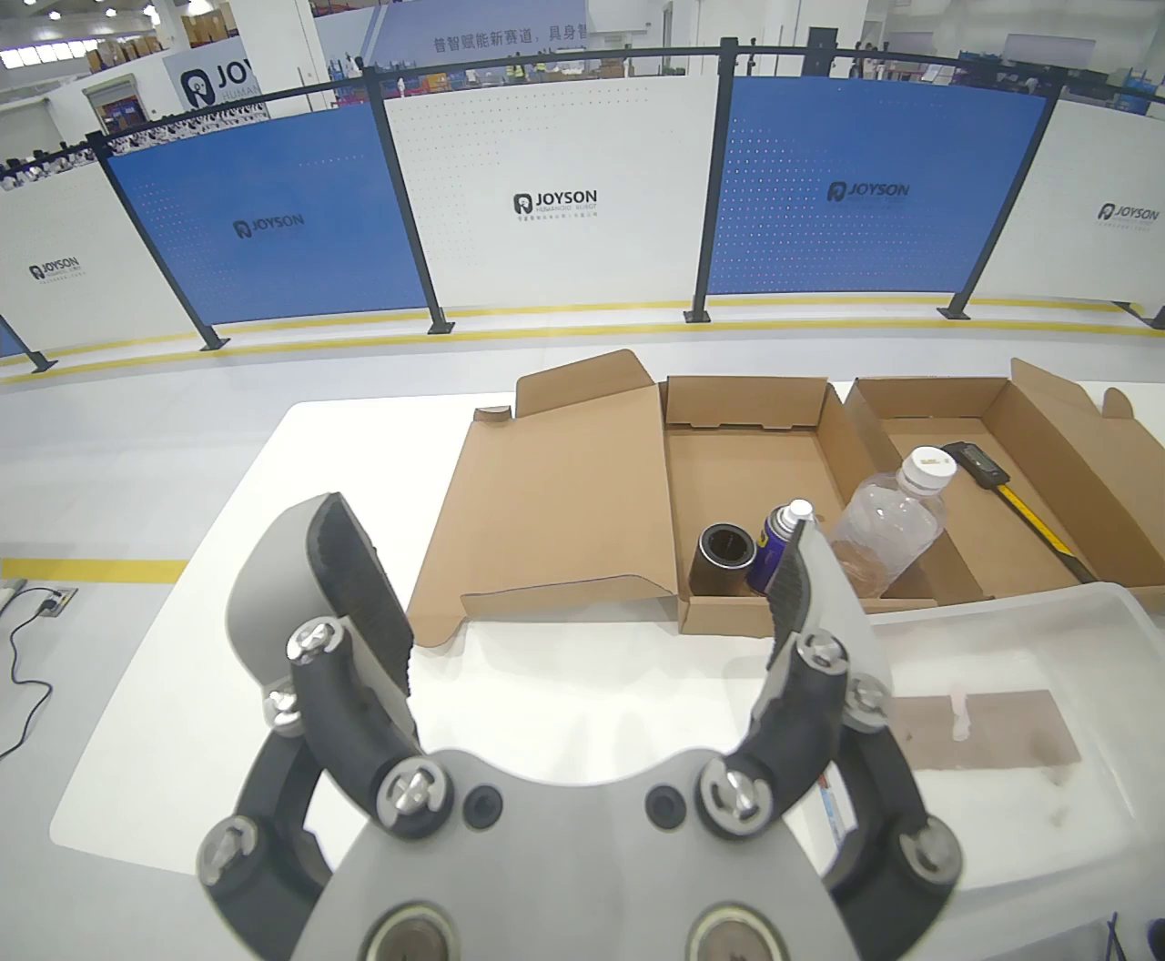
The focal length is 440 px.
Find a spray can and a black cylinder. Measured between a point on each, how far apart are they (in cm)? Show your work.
Spray can: pixel (778, 525), depth ≈ 36.6 cm
Black cylinder: pixel (725, 549), depth ≈ 40.6 cm
Gap in the image plane ≈ 3.9 cm
Depth gap = 40.6 - 36.6 = 4.0 cm
Total distance = √(gap in the image plane² + depth gap²) = √(3.9² + 4.0²) = 5.6 cm
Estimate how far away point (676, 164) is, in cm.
195.0
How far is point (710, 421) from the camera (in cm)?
58.4
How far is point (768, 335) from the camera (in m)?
2.256
